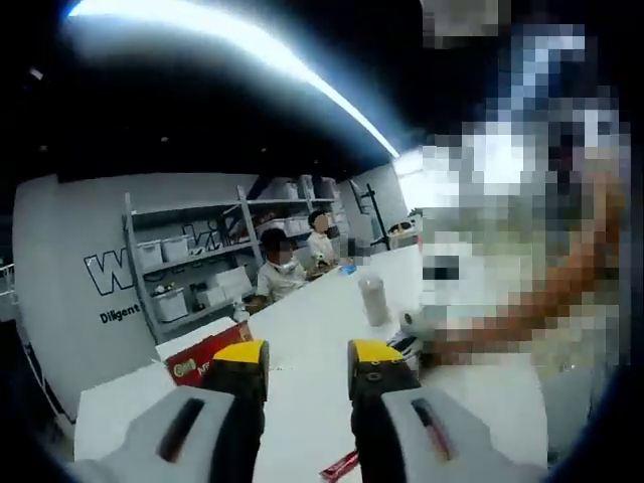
Q: Checking: how far is point 155,237 from my camera right now in metres?
A: Point 155,237 sits about 2.08 metres away.
Q: Can you estimate how far point 395,305 is from point 262,332 in metres?
A: About 0.56 metres apart.
Q: Depth-wise, point 302,237 or point 395,305: which comes first?
A: It looks like point 395,305 is nearer.
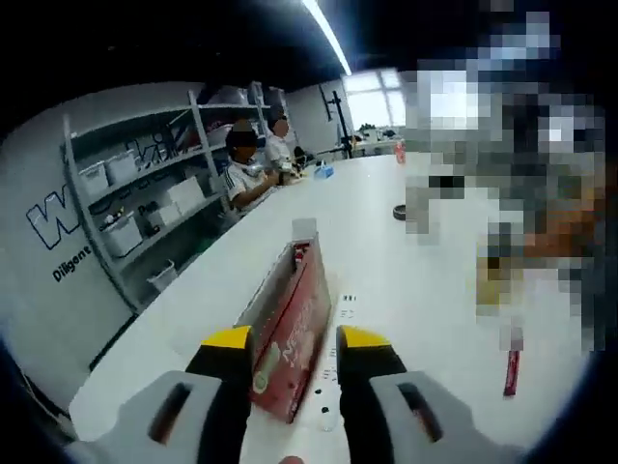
Q: Checking: how far is point 394,101 from my camera right now in metres?
A: Point 394,101 sits about 3.63 metres away.
Q: Can you estimate how far point 448,297 is from point 333,335 in metres?
A: About 0.24 metres apart.
Q: Depth-wise, point 333,335 or point 251,95: which comes first?
A: It looks like point 333,335 is nearer.
